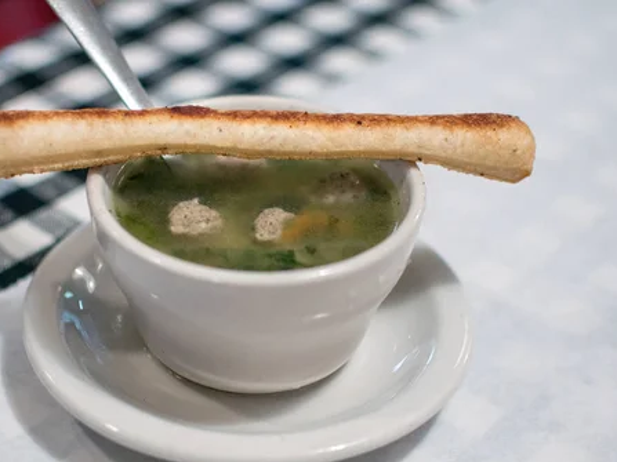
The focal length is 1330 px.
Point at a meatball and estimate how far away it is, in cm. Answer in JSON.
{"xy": [340, 188], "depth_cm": 43.9}
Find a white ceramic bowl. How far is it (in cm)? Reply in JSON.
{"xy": [253, 304], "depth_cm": 38.0}
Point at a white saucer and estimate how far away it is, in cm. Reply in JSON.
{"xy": [227, 421], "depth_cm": 41.4}
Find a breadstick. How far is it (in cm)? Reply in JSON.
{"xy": [227, 135], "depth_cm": 40.4}
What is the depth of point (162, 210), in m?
0.427
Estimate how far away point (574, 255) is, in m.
0.501
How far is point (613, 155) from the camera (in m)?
0.566
